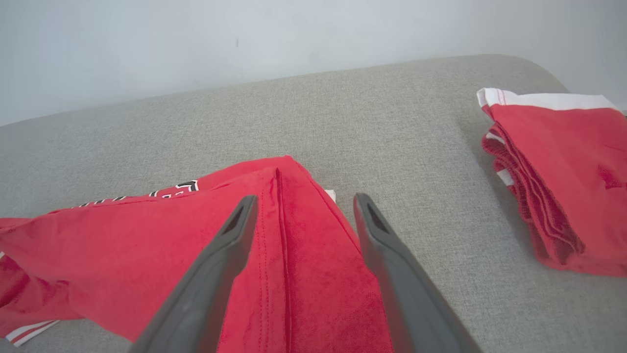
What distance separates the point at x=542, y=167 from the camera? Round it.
Approximately 0.17 m
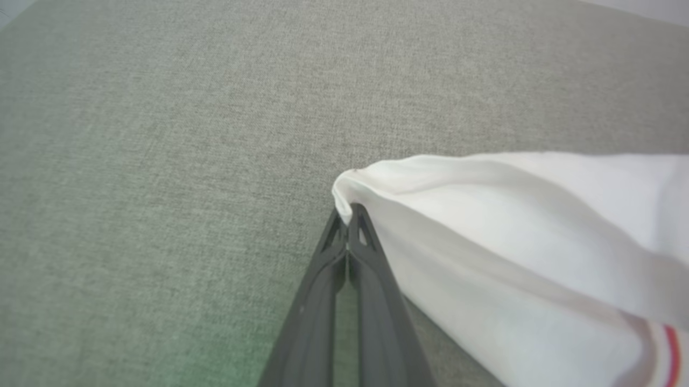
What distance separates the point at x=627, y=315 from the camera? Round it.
Approximately 0.09 m
